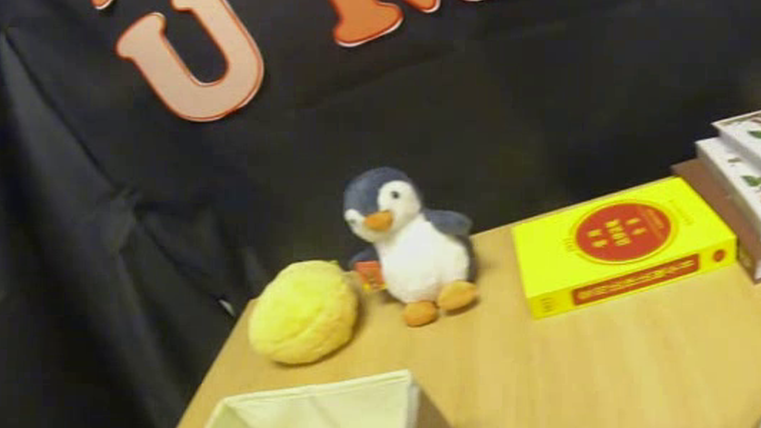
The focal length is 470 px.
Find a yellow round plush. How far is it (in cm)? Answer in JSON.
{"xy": [303, 311], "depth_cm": 61.9}
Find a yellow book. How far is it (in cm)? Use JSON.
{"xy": [624, 246], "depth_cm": 49.5}
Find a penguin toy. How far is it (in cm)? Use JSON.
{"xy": [414, 246], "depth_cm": 59.6}
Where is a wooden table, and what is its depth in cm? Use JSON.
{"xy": [711, 358], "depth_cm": 34.5}
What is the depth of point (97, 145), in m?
0.981
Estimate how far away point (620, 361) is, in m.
0.410
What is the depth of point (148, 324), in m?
1.007
